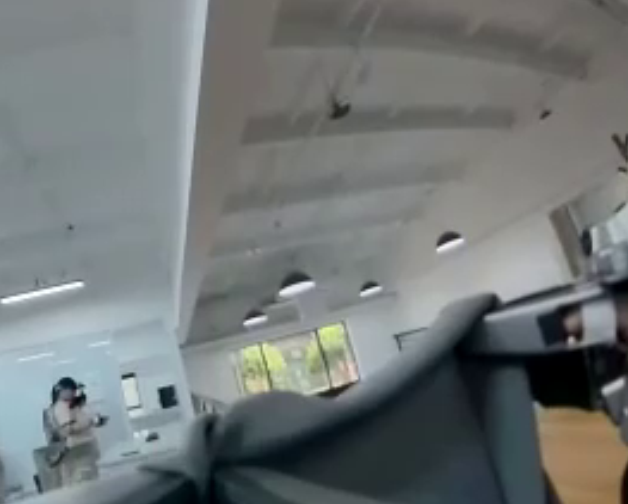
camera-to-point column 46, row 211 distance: 12 ft
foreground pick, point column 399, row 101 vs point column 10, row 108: Point column 10, row 108
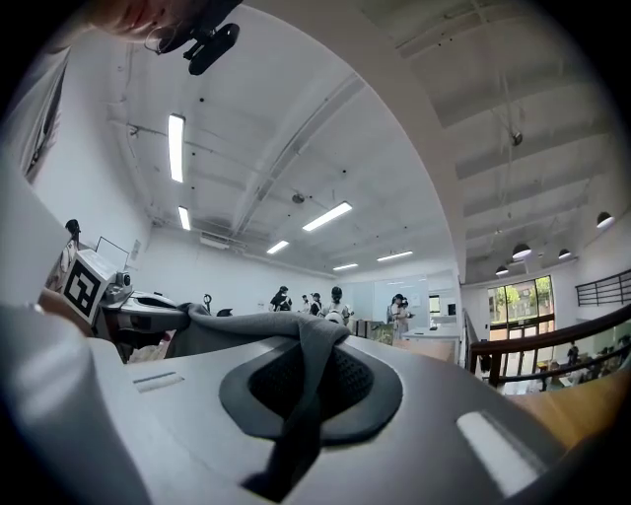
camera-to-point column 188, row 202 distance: 10 ft
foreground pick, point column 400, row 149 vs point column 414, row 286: Point column 400, row 149
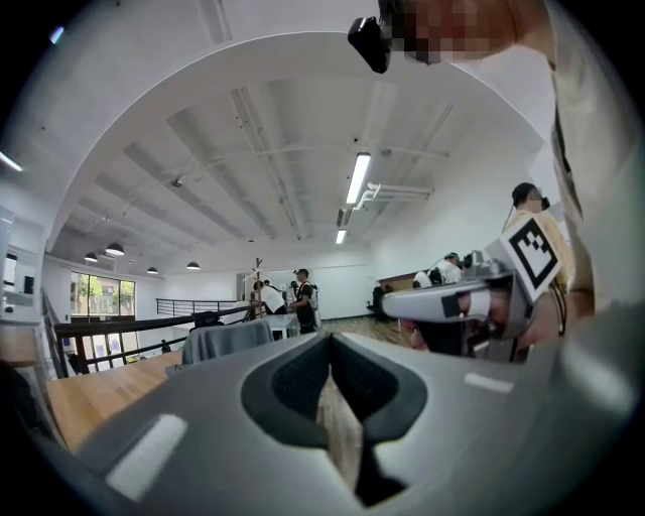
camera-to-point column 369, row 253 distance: 20 ft
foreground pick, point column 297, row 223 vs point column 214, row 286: Point column 297, row 223
